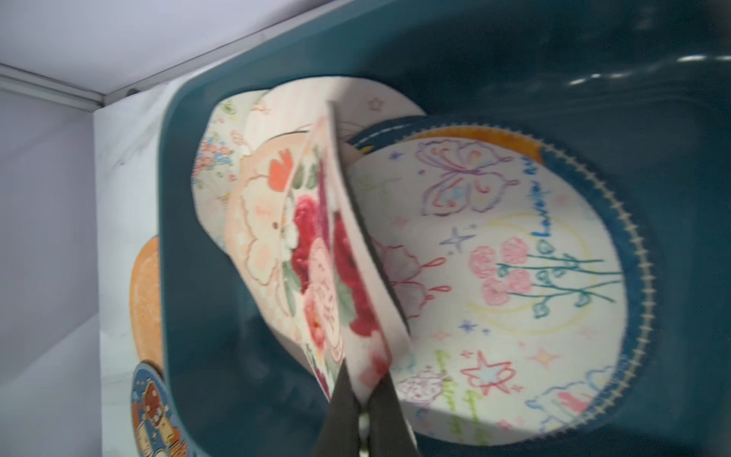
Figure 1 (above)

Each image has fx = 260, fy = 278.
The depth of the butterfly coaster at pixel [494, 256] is 13.9 cm.
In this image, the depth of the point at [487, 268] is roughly 14.1 cm.
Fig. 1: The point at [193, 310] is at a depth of 21.6 cm.
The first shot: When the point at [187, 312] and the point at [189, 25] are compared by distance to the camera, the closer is the point at [187, 312].
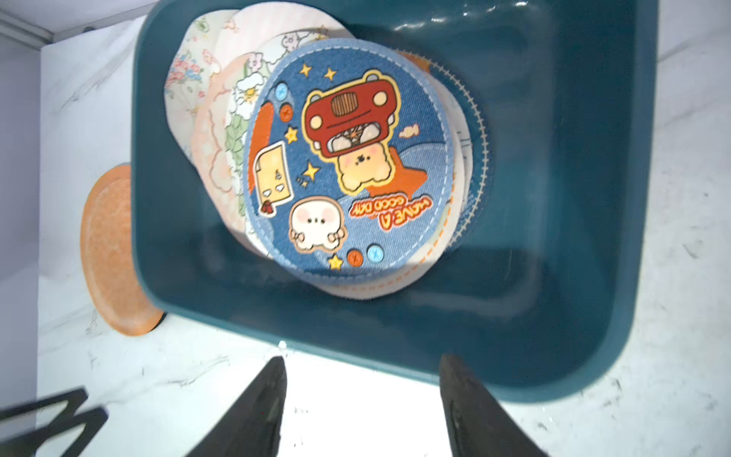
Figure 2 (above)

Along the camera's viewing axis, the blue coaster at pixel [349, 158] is 19.4 cm out.
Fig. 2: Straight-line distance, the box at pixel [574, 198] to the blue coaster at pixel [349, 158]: 14.6 cm.
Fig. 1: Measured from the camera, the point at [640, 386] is 12.3 cm away.
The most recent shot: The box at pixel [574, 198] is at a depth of 15.1 cm.
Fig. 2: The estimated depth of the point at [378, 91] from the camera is 18.5 cm.
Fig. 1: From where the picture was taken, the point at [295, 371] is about 22.6 cm away.
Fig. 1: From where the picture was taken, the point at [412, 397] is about 16.3 cm away.
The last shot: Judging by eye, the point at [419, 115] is 18.0 cm from the camera.
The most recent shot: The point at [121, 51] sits 35.9 cm from the camera.
